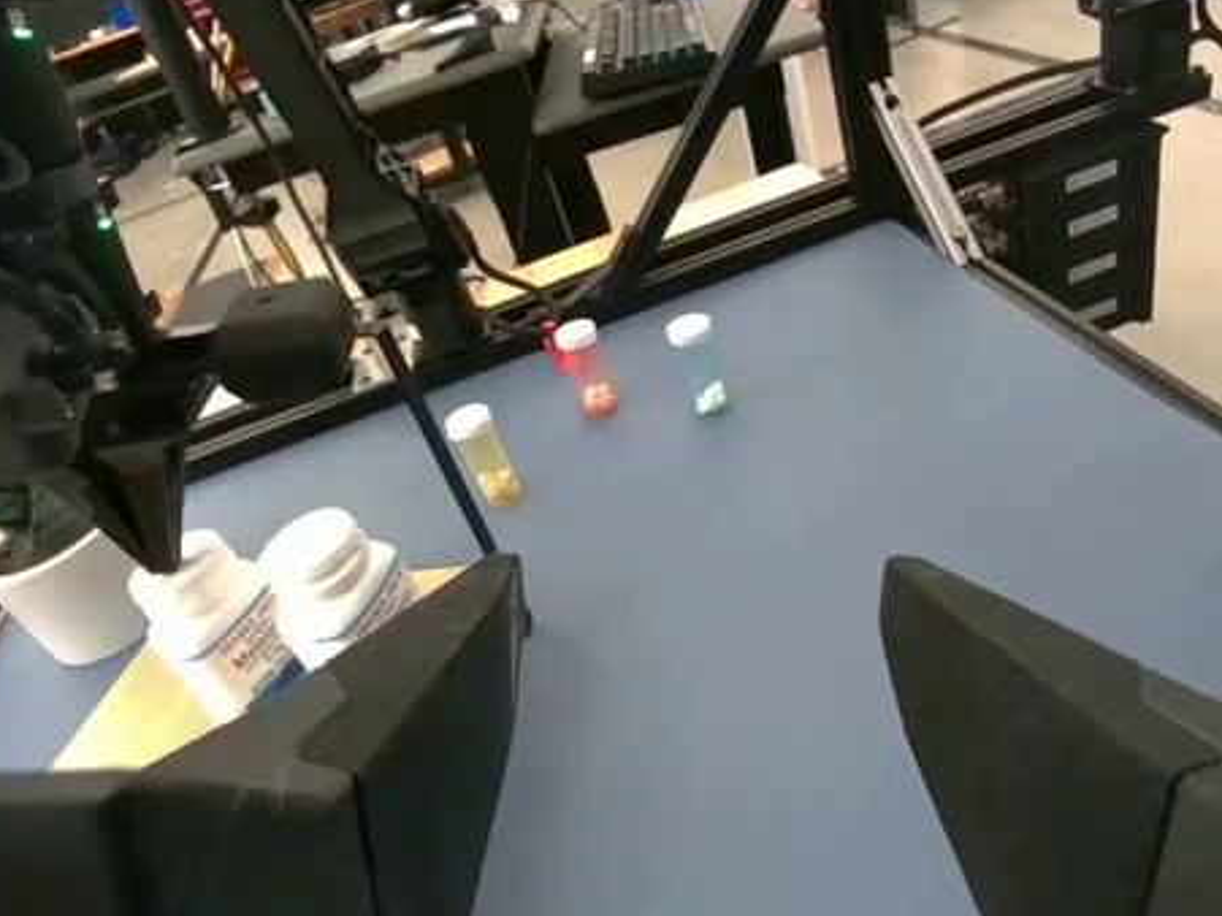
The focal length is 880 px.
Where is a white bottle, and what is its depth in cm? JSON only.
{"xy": [342, 584], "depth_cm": 32.6}
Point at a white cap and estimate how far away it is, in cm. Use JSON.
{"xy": [692, 326], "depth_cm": 53.4}
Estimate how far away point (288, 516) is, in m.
0.615
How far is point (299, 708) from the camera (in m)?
0.066
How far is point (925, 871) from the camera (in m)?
0.305
